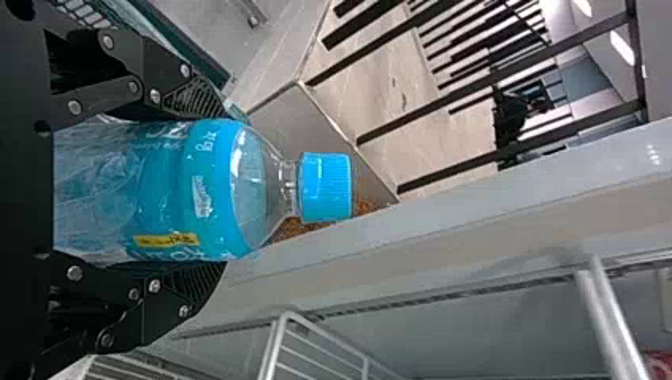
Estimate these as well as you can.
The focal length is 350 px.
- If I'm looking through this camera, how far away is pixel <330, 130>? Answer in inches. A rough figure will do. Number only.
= 45
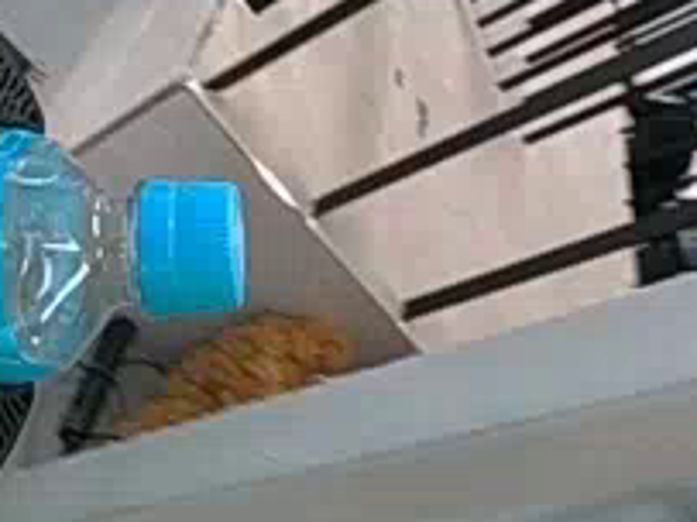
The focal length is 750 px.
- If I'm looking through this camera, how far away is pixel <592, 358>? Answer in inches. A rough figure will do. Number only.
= 9
